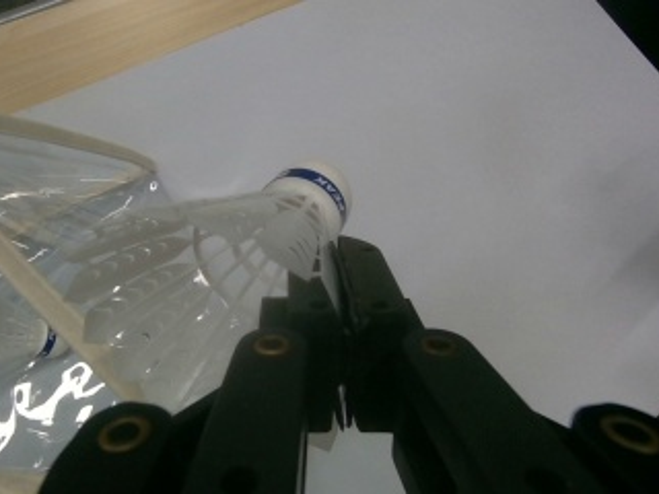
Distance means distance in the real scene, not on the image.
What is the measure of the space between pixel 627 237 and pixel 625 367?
0.415 ft

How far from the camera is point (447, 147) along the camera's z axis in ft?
1.441

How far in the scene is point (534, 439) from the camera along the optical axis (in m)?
0.055

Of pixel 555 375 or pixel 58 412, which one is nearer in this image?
pixel 58 412

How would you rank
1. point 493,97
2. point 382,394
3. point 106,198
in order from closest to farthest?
point 382,394, point 106,198, point 493,97

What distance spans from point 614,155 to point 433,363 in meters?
0.515

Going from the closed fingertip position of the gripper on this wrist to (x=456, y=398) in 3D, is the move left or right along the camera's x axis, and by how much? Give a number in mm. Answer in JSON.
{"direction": "right", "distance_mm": 18}

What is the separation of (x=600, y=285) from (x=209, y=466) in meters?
0.472

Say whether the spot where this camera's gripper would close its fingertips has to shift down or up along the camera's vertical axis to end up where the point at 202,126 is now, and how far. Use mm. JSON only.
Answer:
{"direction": "up", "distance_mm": 112}

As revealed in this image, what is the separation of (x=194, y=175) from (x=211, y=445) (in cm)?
33.7

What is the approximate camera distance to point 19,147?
1.068 feet

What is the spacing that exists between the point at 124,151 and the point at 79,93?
0.311 feet

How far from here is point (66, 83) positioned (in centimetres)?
36.0

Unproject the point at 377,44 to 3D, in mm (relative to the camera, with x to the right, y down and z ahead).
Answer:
(47, -203, 452)

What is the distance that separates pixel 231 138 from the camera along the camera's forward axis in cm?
38.1

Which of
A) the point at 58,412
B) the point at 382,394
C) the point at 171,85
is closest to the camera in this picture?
the point at 382,394

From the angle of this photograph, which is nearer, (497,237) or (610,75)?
(497,237)

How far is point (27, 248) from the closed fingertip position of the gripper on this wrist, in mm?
297

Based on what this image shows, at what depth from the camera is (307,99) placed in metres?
0.412

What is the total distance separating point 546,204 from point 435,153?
12.0 centimetres

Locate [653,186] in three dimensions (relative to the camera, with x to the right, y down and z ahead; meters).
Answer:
(0.331, -0.062, 0.490)

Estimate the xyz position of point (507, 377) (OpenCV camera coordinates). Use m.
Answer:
(0.148, 0.110, 0.389)

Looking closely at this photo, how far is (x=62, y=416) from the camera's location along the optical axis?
0.292 meters

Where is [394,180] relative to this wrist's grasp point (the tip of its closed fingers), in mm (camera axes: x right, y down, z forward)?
(59, -68, 300)

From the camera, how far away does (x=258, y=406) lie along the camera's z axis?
0.194 ft

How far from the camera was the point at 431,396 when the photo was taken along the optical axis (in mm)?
63

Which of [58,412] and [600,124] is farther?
[600,124]
